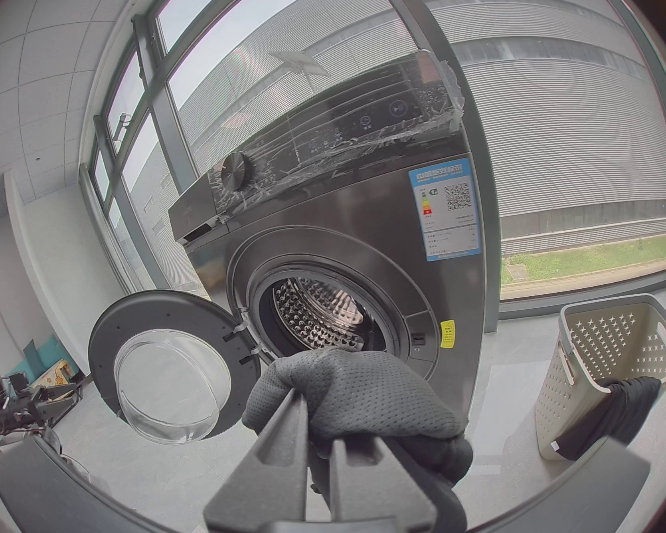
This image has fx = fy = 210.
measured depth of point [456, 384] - 31.2 cm
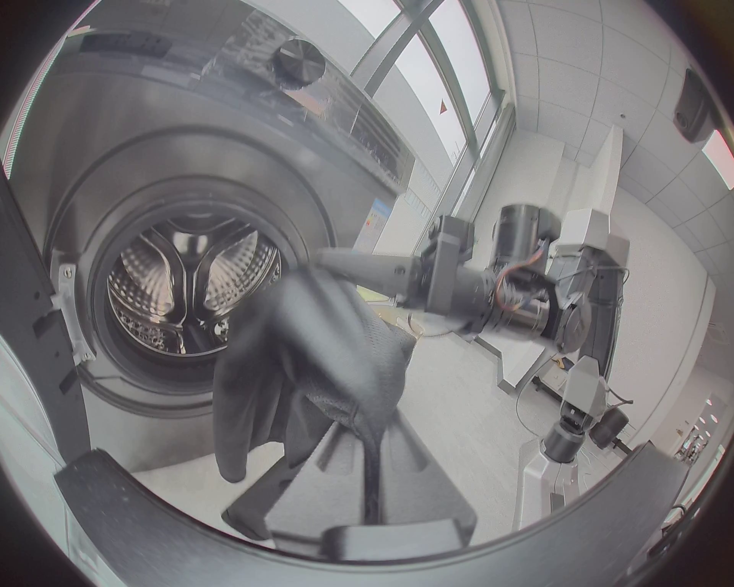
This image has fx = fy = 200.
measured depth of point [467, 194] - 181.4 cm
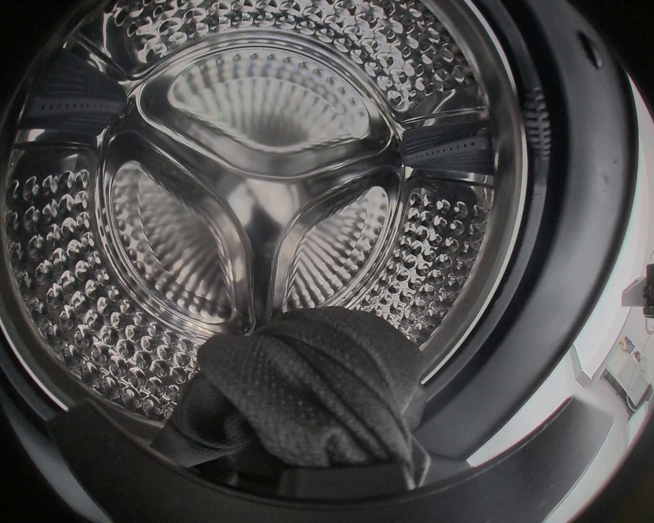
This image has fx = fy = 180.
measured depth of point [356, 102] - 21.7 cm
